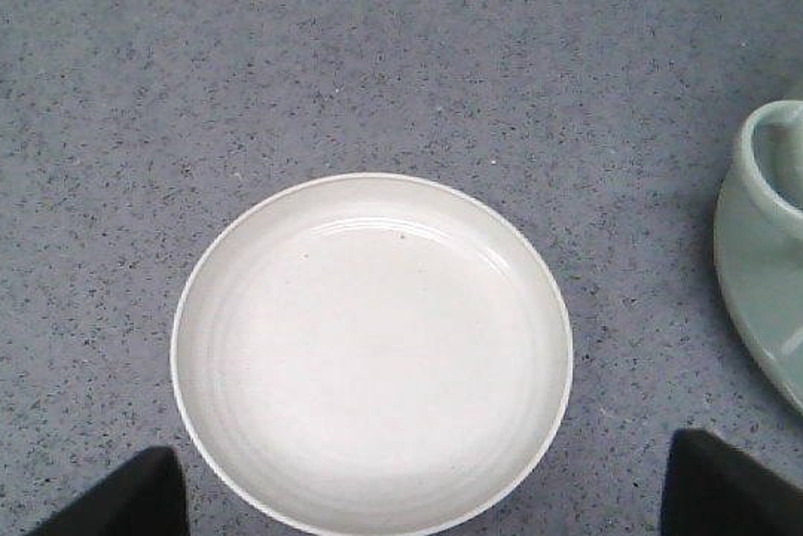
Along the approach direction, how far must the gripper still advance to reach the white plate at x=372, y=337 (millimeters)? Leave out the unit.
Answer: 244
The white plate at x=372, y=337, left or right of the fingertips, and how much (millimeters)?
Answer: 22 to the left
